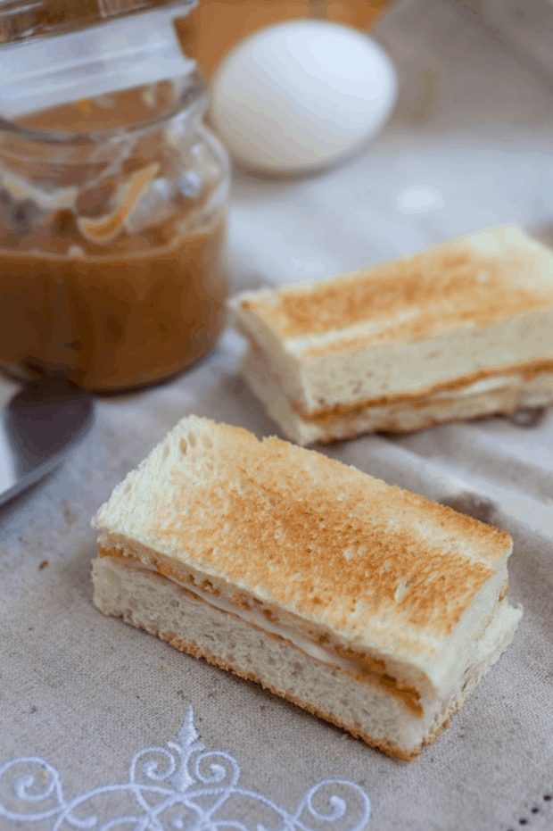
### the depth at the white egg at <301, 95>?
around 16.2 in

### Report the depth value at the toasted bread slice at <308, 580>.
around 10.9 in

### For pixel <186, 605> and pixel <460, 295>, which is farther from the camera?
pixel <460, 295>

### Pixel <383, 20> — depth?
around 19.0 in

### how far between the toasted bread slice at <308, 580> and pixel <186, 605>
around 1.2 in

